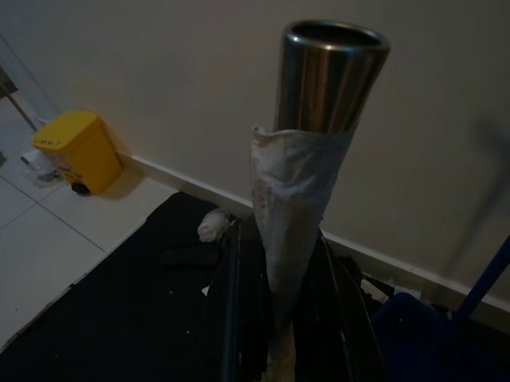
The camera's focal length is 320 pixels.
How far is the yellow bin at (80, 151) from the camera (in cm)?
105.4
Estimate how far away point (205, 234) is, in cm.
87.8
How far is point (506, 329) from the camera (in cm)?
64.6
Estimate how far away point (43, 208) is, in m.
1.082
